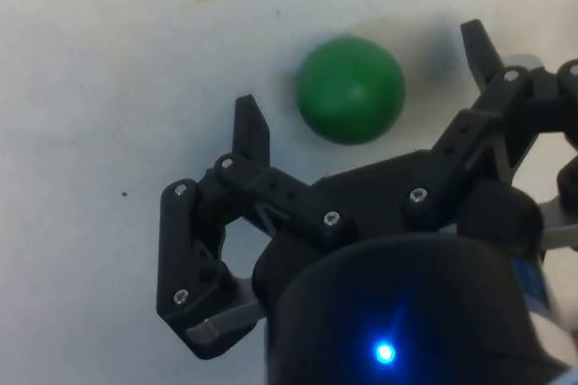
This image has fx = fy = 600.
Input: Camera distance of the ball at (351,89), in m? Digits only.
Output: 0.225
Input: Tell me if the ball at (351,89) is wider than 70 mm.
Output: no
